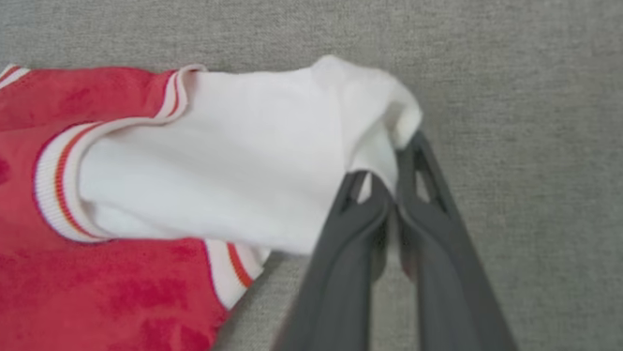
Q1. I'm wondering how far the spot at pixel (81, 44) is from the spot at pixel (258, 312). In mm, please. Number only.
A1. 139

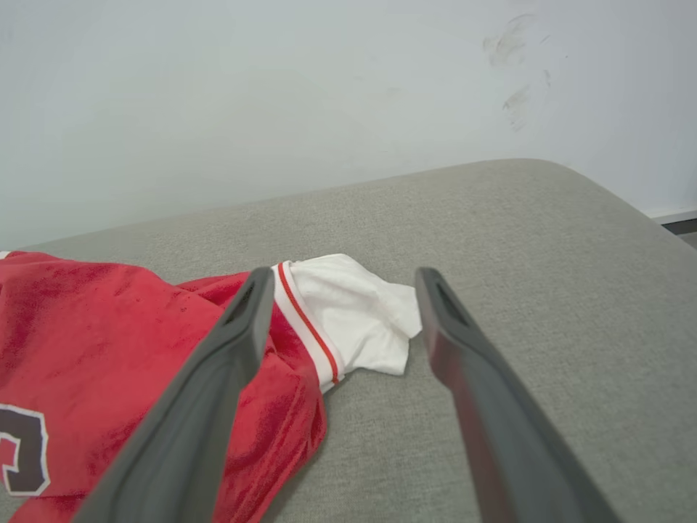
Q2. I'm wondering how far the spot at pixel (29, 338) is from the spot at pixel (591, 380). In mm, please. Number only.
A2. 334

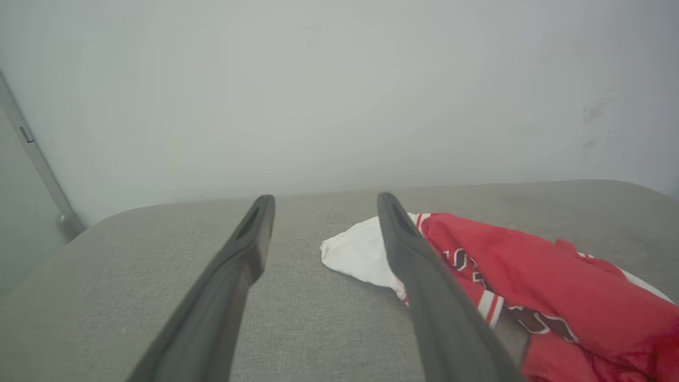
Q3. I'm wondering how far the spot at pixel (561, 232) is from the spot at pixel (53, 33). In mm, please. Number only.
A3. 961

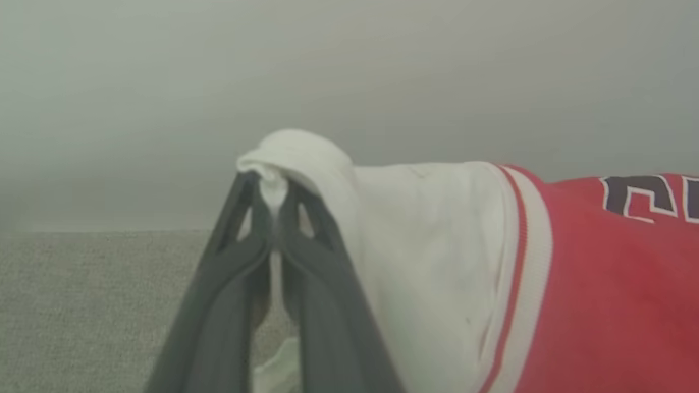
Q4. I'm wondering how far the spot at pixel (682, 152) is from the spot at pixel (441, 146). In mm, please. Number only.
A4. 238

